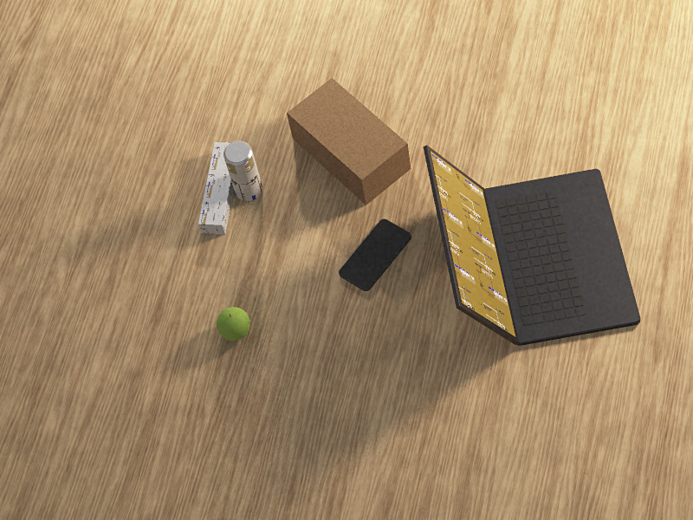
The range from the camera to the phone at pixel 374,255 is 2.9 meters.
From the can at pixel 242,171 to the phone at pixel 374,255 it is 0.3 meters.
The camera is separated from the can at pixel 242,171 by 2.9 meters.
